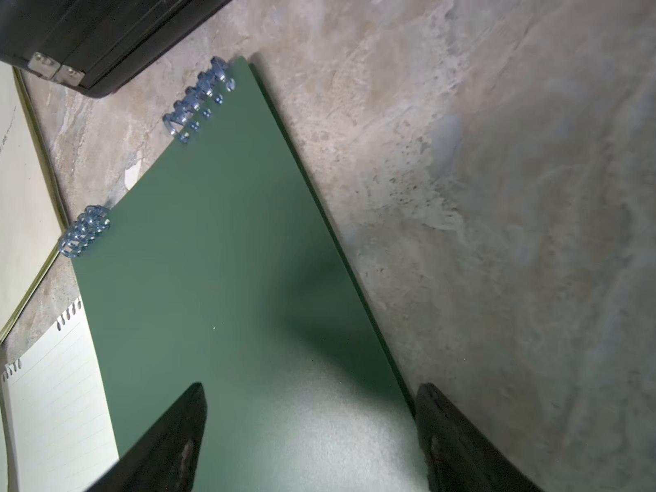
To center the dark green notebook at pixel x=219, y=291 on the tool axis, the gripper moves 46 millimetres left and 4 millimetres up.
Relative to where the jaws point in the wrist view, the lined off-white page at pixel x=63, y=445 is 136 millimetres down.
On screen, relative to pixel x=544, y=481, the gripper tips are higher.
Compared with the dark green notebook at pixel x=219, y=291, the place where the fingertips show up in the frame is lower.
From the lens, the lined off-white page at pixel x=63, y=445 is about 212 millimetres away.
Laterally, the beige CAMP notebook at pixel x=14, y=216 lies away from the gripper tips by 278 millimetres left.
